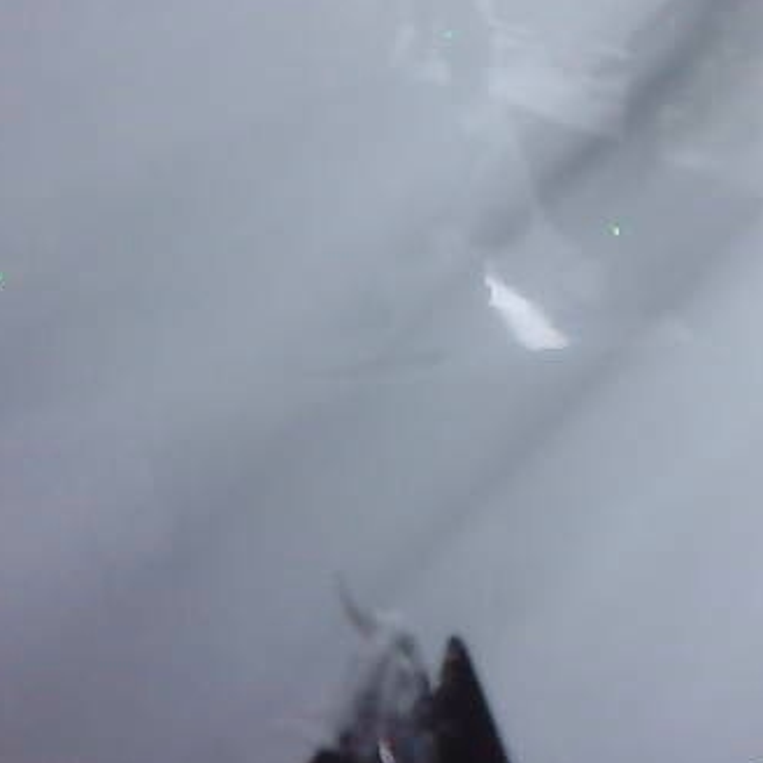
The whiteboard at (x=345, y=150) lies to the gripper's left.
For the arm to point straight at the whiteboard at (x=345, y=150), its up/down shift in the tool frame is 3.3 in down.
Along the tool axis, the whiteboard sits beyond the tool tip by 12.3 in.
